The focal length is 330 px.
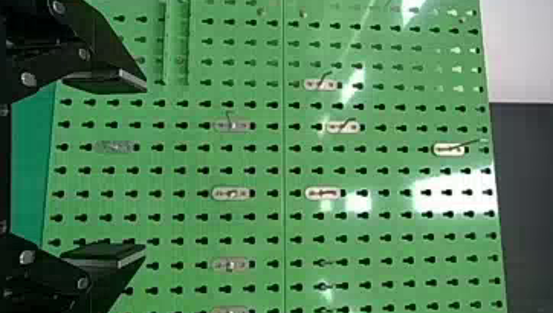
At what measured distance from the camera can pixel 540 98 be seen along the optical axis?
974 millimetres

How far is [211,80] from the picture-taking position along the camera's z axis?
2.731 feet

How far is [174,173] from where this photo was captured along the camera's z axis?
0.79 meters

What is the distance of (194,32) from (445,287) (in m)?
0.89

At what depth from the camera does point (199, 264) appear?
777mm

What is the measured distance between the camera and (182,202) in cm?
78.1

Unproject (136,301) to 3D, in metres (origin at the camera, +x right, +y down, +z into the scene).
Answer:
(-0.316, 0.329, 0.742)

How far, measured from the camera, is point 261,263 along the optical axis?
30.19 inches

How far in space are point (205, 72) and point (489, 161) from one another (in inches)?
30.02

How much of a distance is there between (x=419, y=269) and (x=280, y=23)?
711mm

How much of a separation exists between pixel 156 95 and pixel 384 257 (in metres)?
0.68

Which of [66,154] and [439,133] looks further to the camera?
[439,133]

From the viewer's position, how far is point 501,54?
1001 millimetres

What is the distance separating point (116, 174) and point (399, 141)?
69.6cm

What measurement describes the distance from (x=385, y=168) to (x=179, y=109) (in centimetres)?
53.2

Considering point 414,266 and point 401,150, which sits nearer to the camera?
point 414,266

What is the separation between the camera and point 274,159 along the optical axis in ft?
2.65

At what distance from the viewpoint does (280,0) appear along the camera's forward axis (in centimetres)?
87.6

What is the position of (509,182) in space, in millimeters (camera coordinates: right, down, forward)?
(659, 73, 903)

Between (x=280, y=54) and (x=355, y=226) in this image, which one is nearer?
(x=355, y=226)

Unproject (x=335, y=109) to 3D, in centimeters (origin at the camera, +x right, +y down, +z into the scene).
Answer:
(14.9, -11.9, 83.4)
